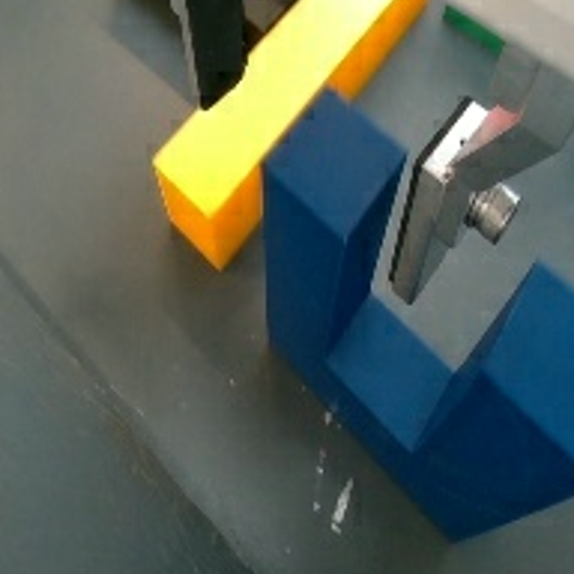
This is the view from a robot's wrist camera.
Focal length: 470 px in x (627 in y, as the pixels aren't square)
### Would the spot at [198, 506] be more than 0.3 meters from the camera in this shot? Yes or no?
no

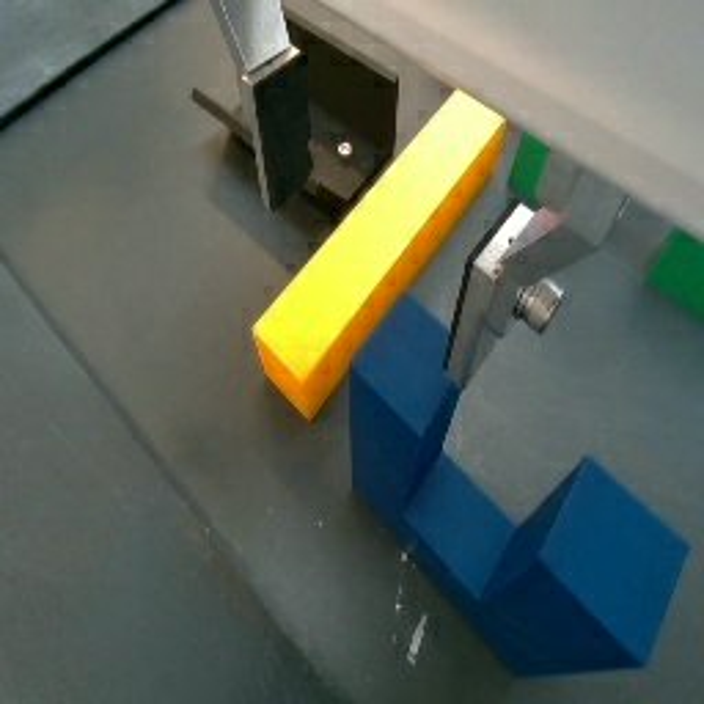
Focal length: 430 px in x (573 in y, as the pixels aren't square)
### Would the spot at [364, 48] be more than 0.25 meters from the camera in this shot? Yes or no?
yes

